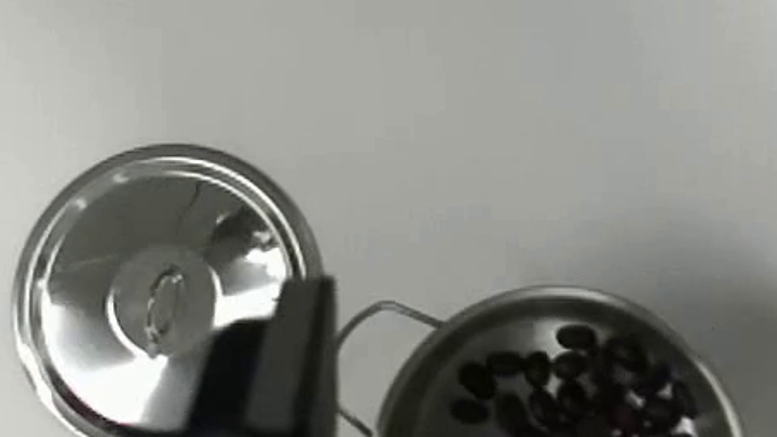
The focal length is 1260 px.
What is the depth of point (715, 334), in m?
0.394
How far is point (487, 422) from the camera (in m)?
0.339
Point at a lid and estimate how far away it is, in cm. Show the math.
Pixel: (165, 250)
Opposite edges: (42, 398), (248, 165)
Span in the image = √((248 − 42)² + (398 − 165)²) = 311 px
Real span ≈ 10.1 cm
Distance = focal length × real span ÷ span in the image = 1260 × 10.1 ÷ 311 = 40.9 cm
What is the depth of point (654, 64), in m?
0.408
